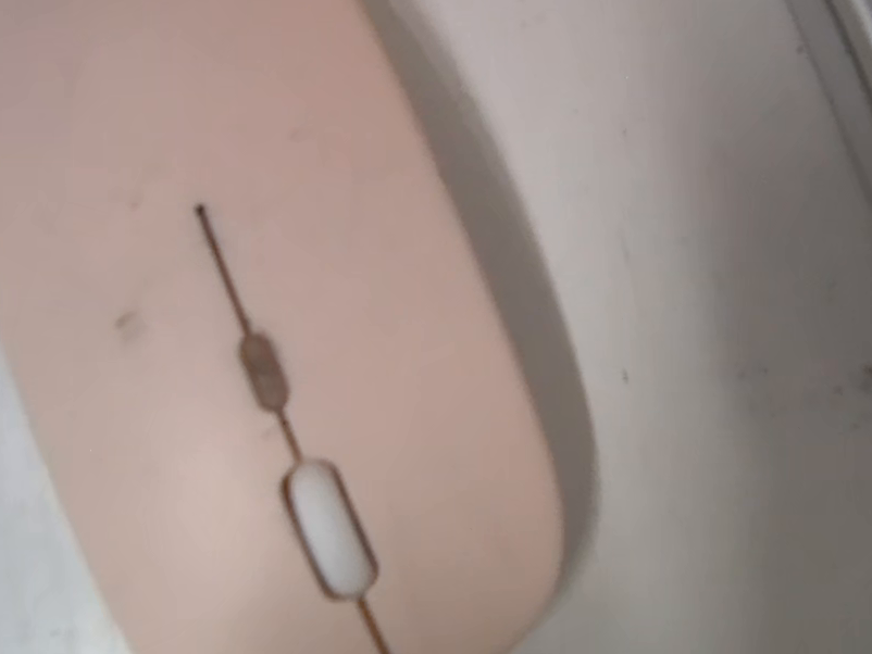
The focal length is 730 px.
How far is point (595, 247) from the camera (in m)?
0.11
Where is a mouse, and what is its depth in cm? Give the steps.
Location: (254, 340)
Opposite edges: (27, 418), (468, 234)
Apparent size = √((468 - 27)² + (418 - 234)²) = 478 px
Actual size ≈ 5.4 cm
Distance = focal length · actual size / apparent size = 730 · 5.4 / 478 = 8.2 cm
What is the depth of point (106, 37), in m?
0.09
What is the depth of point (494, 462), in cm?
8.6
